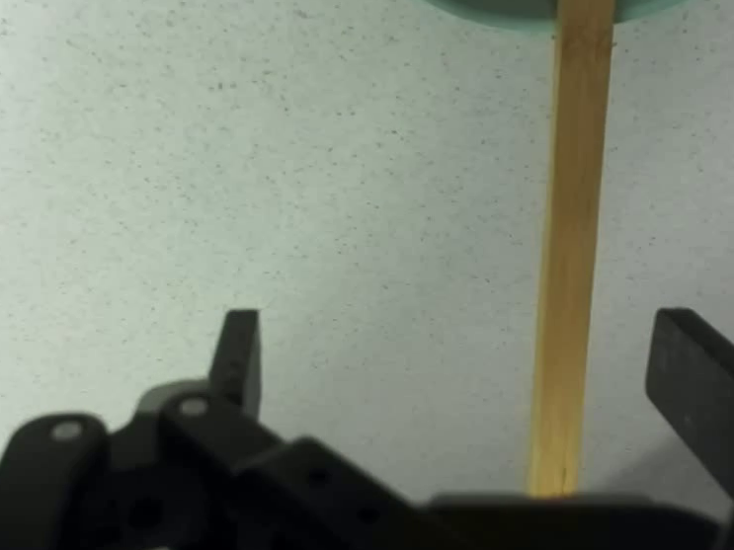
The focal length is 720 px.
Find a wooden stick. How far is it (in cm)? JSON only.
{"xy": [570, 267], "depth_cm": 21.0}
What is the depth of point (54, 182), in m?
0.363
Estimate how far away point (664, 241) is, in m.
0.408
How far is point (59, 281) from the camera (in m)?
0.408
